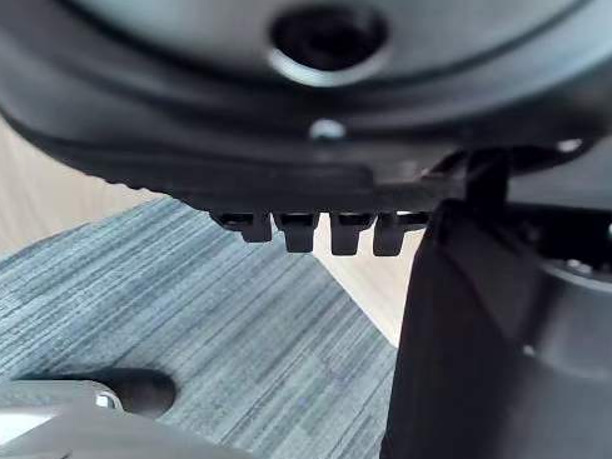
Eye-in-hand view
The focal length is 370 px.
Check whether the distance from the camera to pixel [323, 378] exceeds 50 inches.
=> nope
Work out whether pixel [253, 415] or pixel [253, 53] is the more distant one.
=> pixel [253, 415]
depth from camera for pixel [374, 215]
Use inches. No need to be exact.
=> 4 inches
